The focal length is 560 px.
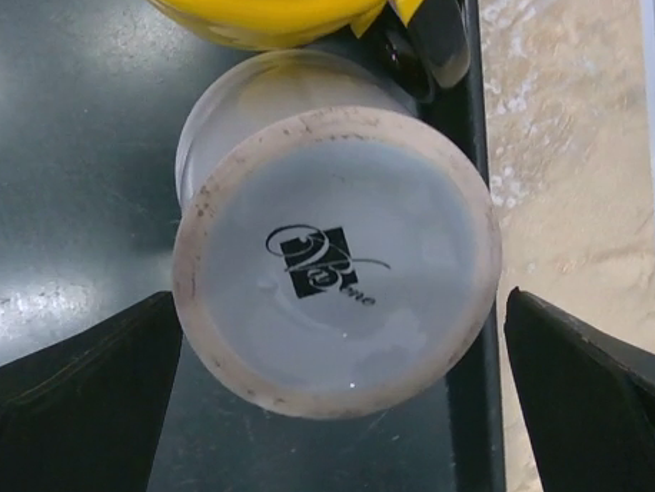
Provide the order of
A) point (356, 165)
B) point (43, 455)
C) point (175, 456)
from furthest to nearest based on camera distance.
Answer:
1. point (175, 456)
2. point (356, 165)
3. point (43, 455)

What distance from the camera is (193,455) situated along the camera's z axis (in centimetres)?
23.0

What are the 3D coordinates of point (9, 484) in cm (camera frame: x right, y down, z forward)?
(-4.2, 3.1, 7.6)

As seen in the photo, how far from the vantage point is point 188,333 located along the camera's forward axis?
0.357ft

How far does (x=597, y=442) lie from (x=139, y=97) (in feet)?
0.534

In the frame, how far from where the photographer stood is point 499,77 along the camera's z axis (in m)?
0.199

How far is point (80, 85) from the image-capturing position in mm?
181

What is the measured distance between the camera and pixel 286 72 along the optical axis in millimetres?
149

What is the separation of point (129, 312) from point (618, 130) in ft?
0.620

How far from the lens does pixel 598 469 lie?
9.4cm

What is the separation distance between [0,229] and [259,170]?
133mm

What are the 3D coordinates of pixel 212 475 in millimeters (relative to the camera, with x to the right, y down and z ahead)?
(-47, 94, 234)

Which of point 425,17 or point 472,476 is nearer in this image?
point 425,17

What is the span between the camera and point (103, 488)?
0.104m

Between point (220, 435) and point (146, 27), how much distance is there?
15.5 cm

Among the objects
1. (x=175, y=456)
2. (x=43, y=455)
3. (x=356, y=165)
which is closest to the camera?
(x=43, y=455)

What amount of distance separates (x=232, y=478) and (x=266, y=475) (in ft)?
0.046

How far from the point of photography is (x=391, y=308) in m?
0.120

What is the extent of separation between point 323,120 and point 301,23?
2.3cm

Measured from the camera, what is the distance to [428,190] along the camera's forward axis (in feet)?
0.358

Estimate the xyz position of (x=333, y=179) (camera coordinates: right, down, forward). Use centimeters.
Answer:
(0.1, -1.3, 10.7)
